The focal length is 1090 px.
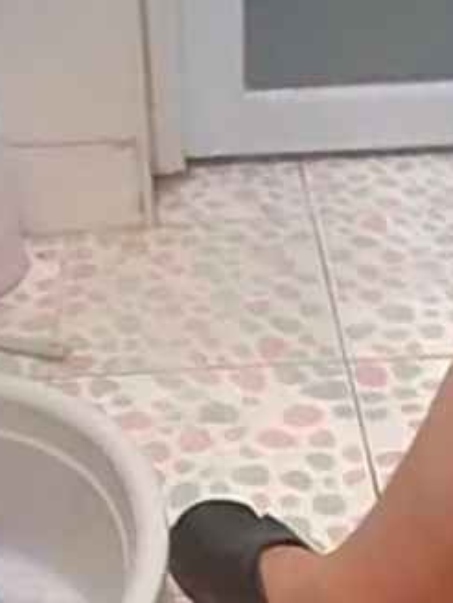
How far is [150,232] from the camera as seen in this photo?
124.1 cm

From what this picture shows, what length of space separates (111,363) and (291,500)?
25.5cm

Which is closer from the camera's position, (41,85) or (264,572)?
(264,572)

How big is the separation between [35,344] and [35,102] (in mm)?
258

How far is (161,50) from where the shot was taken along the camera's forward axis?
1.257 meters

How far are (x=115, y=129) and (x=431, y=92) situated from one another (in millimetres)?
387

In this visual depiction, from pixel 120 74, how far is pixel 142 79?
0.097ft

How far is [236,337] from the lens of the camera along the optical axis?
43.56 inches

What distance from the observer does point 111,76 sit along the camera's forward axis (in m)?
1.219

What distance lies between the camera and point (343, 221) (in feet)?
4.155

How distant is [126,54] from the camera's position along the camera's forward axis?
120.9 cm

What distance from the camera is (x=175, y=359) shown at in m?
1.082

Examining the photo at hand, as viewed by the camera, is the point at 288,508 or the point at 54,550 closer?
the point at 54,550

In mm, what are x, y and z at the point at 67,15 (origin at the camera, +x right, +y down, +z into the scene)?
(-168, -299, 1164)

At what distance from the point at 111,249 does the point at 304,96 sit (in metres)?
0.298

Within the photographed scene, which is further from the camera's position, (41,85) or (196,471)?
(41,85)

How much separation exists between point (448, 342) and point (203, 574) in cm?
41.3

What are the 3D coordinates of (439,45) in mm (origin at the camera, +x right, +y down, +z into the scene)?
(247, -298, 1317)

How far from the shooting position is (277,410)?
39.97 inches

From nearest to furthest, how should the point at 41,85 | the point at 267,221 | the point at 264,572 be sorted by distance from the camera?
the point at 264,572 → the point at 41,85 → the point at 267,221

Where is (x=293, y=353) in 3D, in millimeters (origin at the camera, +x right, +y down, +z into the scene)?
(66, 52, 1082)

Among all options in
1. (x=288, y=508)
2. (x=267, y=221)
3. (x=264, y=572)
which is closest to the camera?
(x=264, y=572)

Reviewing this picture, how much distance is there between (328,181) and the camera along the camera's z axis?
1.343m
